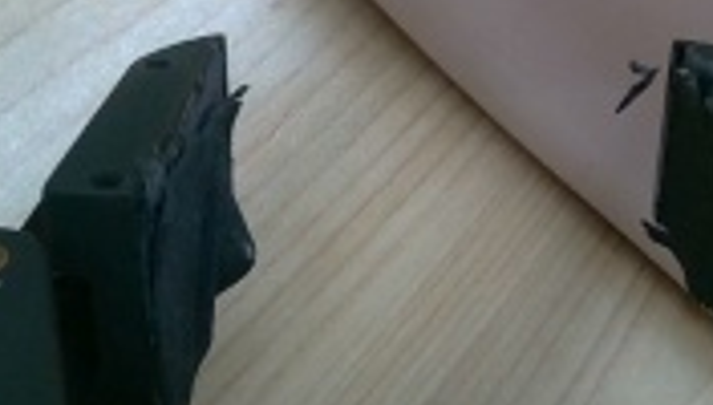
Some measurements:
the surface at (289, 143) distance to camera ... 15 cm
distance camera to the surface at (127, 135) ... 8 cm
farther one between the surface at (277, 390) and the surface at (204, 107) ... the surface at (277, 390)
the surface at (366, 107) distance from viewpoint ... 16 cm
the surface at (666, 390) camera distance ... 16 cm
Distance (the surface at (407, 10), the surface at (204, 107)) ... 7 cm
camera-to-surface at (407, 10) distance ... 15 cm
